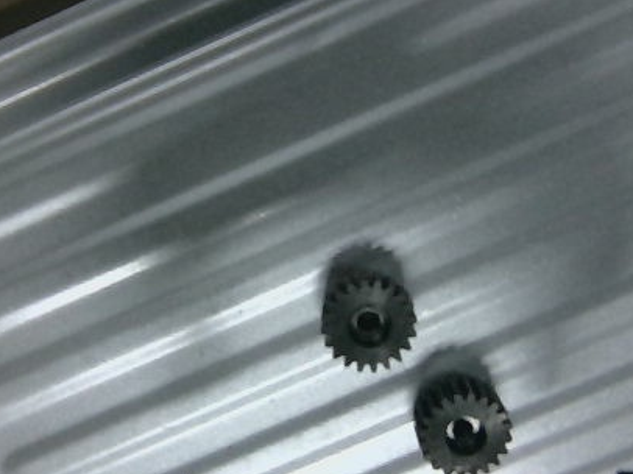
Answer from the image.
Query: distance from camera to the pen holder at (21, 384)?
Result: Pen holder not visible
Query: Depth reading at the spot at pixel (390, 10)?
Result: Roughly 16.0 cm
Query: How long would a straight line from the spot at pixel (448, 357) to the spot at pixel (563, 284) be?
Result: Roughly 3.3 cm
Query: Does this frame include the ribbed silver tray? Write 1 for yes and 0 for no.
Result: 1
